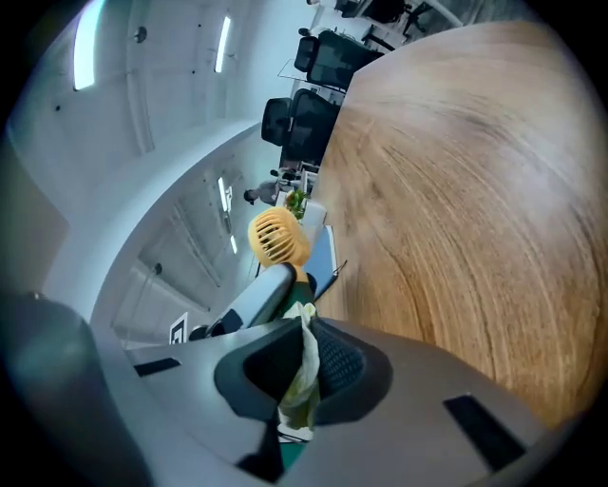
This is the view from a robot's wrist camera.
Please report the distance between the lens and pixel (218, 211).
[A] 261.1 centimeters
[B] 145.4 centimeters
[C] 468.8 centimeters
[C]
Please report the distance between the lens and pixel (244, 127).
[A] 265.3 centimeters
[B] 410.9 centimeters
[A]
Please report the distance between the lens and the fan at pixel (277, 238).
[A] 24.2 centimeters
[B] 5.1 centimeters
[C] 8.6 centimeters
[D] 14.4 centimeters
[D]
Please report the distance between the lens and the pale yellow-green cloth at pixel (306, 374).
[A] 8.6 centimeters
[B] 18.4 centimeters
[A]
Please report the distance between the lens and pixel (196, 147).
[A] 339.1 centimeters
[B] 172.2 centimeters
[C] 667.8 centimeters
[B]
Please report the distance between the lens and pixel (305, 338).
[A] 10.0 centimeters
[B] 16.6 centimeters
[A]
